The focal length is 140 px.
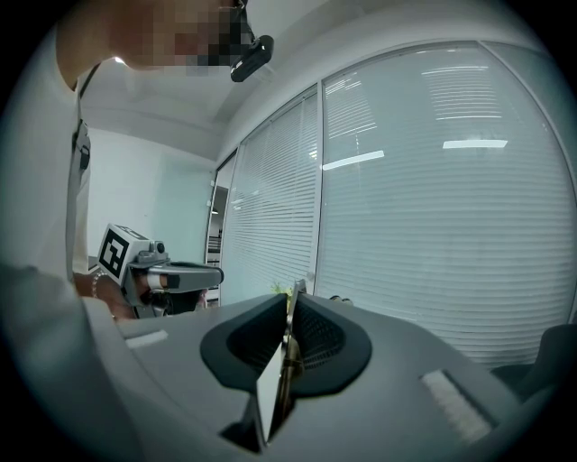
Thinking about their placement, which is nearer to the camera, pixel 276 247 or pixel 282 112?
pixel 276 247

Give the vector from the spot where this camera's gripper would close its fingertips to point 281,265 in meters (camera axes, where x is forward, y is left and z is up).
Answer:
(0.588, 0.033, -0.145)

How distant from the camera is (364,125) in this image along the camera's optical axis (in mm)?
465

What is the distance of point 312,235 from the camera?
1.890 ft

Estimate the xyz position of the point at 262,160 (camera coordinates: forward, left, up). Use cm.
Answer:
(103.2, 21.6, 55.1)

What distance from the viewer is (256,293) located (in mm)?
812

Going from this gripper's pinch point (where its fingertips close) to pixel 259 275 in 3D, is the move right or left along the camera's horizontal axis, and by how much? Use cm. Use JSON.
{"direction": "left", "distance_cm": 18.2}

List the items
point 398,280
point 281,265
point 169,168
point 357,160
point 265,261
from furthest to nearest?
point 169,168, point 265,261, point 281,265, point 357,160, point 398,280

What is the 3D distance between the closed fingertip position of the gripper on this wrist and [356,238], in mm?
425

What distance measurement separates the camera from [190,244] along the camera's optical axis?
1.824 meters

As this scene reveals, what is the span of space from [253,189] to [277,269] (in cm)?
65.2

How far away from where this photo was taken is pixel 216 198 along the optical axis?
7.881ft

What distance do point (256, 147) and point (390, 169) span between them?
1.167m

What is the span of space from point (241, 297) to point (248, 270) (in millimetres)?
241

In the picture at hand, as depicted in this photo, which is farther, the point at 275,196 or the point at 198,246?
the point at 198,246

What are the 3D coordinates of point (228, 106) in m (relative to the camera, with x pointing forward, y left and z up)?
(1.946, 1.152, 2.294)

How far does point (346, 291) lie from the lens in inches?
17.52

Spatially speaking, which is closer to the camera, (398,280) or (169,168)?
(398,280)

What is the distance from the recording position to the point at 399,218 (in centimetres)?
35.8

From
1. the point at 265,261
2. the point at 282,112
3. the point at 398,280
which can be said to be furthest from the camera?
the point at 282,112

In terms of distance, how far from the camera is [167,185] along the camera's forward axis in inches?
62.88

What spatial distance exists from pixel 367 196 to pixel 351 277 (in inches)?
11.65

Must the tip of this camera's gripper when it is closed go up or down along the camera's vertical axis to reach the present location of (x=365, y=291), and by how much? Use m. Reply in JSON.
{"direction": "down", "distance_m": 0.160}

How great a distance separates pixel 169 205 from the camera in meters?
1.632

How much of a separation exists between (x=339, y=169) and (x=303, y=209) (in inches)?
9.72

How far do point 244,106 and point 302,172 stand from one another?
2.215 m

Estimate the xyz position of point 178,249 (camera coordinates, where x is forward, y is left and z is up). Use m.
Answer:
(1.687, 1.659, -0.323)
